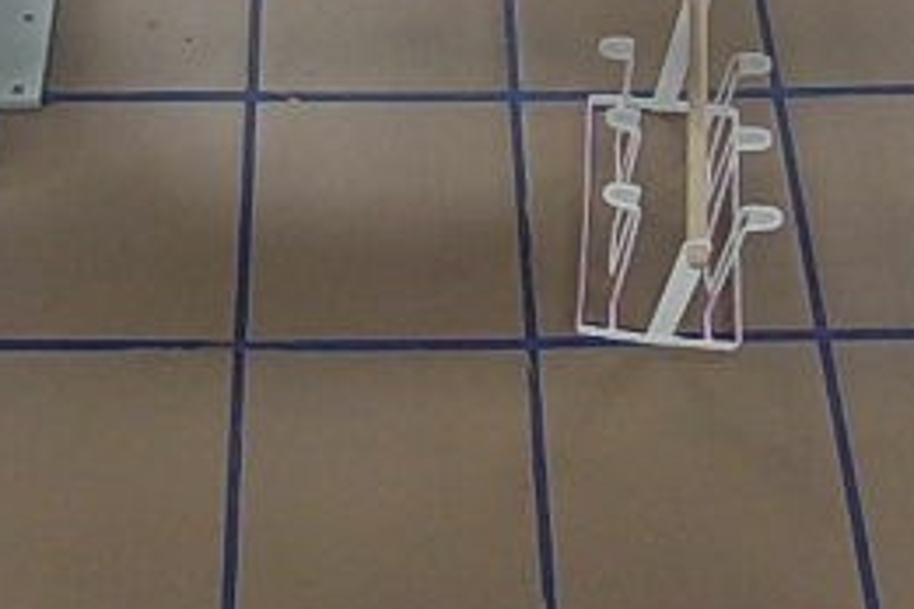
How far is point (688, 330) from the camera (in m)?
1.06
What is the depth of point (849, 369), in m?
1.05
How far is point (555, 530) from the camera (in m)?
0.99
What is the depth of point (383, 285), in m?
1.09
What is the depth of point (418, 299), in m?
1.08
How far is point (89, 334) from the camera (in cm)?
106.8
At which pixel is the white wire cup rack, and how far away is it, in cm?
(663, 187), 112.4 cm
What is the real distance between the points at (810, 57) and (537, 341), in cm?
38.9
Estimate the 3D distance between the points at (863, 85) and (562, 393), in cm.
41.7
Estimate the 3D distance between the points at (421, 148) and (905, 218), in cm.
42.2
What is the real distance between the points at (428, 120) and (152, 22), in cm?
28.2
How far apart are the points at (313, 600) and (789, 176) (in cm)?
54.6
